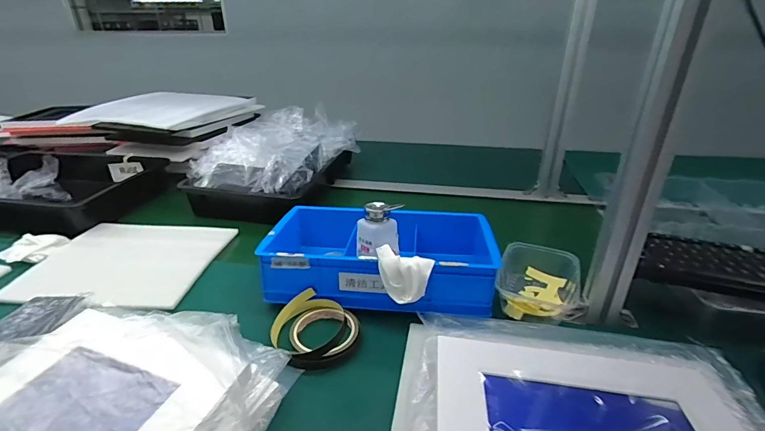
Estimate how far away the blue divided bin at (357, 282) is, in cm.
66.5
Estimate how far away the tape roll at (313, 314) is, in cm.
54.1
